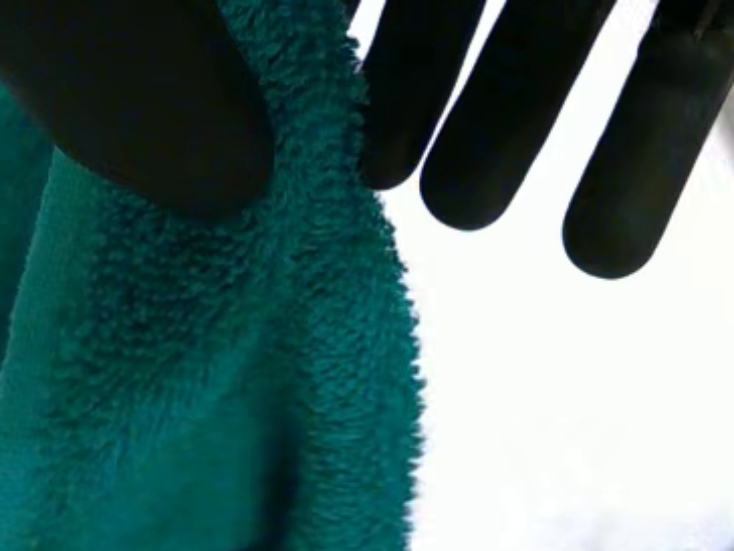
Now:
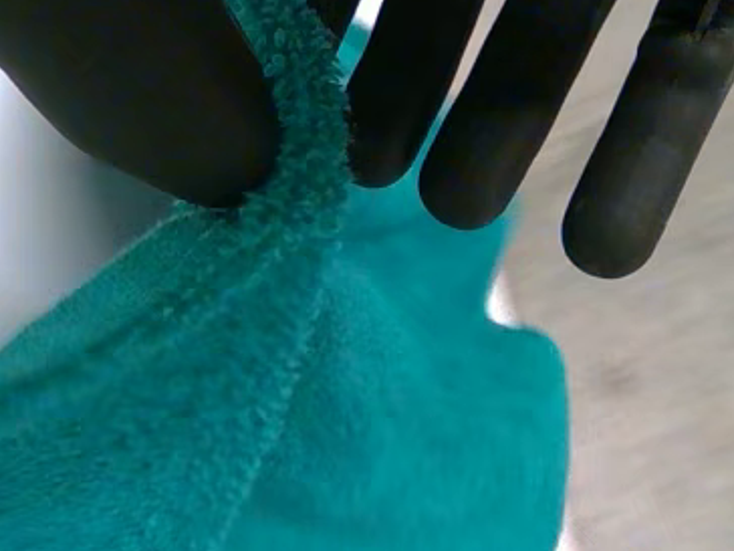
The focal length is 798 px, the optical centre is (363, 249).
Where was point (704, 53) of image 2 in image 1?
on the gripper
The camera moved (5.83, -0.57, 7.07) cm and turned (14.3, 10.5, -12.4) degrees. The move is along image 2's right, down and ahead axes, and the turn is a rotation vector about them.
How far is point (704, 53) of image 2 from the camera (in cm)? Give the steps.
Same point in image 1: it moves with the camera, so can't triangulate
Depth by eye ≈ 11.6 cm
